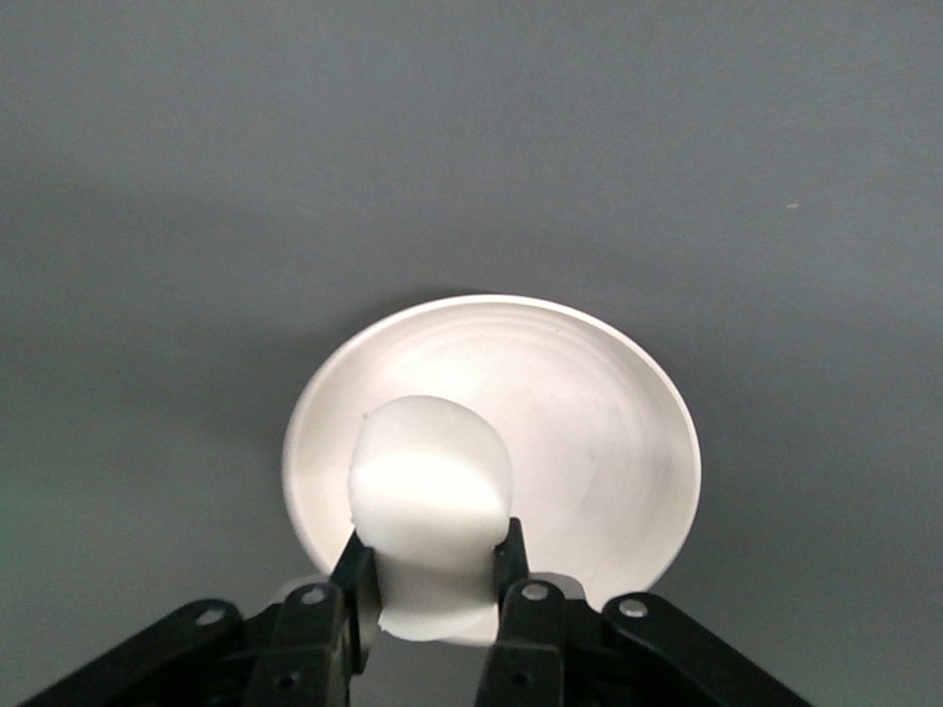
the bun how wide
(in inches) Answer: 1.6 inches
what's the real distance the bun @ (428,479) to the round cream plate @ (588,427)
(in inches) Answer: 6.2 inches
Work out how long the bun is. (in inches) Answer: 2.6 inches
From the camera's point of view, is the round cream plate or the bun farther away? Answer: The round cream plate
